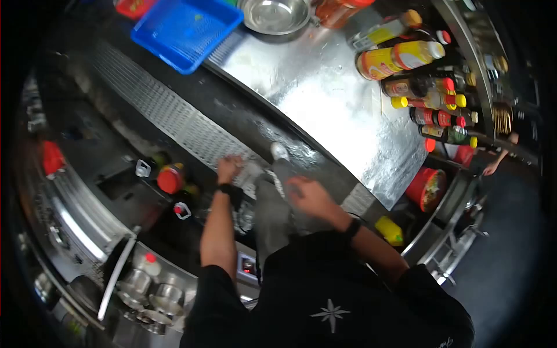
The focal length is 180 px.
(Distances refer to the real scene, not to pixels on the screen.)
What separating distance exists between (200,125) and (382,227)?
73.68 inches

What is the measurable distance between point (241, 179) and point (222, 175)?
0.850 meters

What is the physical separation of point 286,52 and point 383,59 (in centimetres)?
23.9

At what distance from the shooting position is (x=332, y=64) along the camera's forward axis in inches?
15.67

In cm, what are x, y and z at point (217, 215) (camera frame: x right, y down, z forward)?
(-14.9, 9.4, 39.1)

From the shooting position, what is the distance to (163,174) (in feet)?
3.012

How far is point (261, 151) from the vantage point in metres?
1.219

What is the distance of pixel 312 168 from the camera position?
1301 mm

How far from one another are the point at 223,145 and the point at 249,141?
192mm

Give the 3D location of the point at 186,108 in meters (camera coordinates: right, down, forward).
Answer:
(-0.660, -0.460, 1.051)

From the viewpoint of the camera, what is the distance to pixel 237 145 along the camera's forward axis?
1209mm

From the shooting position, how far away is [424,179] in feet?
3.844

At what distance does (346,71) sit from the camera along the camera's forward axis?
0.408 metres

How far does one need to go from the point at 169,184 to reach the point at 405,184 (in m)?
1.211

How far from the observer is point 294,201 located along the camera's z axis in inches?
16.76

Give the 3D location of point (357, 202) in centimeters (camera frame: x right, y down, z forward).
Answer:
(70.4, 25.4, 153.4)

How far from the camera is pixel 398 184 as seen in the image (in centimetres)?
55.1
